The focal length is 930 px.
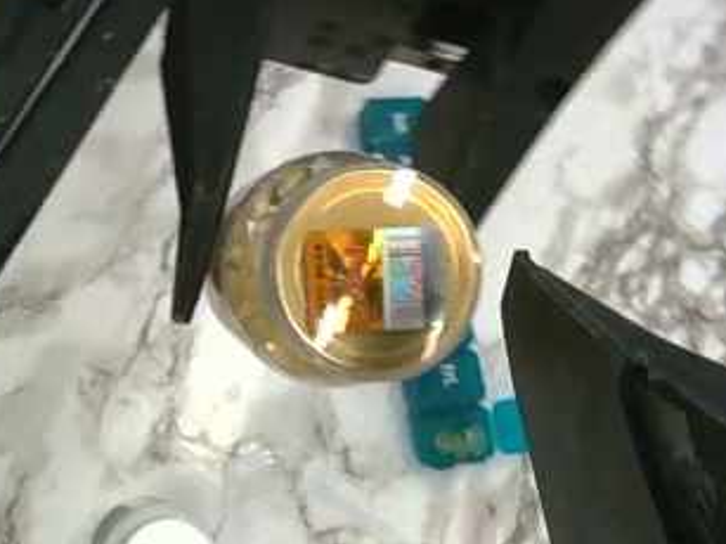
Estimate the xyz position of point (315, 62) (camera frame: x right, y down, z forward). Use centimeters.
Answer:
(-1.3, -5.8, 25.2)

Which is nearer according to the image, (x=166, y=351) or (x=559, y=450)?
(x=559, y=450)

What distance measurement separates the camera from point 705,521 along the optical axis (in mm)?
86

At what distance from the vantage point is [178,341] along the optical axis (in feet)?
1.576

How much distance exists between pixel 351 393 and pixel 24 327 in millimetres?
173

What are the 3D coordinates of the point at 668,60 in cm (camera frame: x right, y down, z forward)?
(20.1, -14.1, 62.3)

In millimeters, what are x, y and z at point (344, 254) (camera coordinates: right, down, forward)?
(-4, -3, 168)

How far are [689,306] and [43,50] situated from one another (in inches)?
16.13

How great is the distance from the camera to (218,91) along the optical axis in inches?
7.90

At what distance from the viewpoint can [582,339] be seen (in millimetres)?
116

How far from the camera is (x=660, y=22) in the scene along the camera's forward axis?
2.062ft

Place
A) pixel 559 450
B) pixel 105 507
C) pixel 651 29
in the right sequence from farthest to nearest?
pixel 651 29 → pixel 105 507 → pixel 559 450

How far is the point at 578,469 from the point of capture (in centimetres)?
12.0

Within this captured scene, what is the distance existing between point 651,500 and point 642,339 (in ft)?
0.075

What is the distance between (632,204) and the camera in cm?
59.0

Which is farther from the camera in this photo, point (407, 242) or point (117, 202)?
point (117, 202)

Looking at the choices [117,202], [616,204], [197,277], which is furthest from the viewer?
[616,204]

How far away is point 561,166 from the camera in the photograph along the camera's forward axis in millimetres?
579

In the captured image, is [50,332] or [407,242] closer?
[407,242]

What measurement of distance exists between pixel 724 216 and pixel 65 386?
1.369ft

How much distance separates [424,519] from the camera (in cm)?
50.6

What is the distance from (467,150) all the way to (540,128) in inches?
0.67

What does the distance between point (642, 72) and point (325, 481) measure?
335 mm
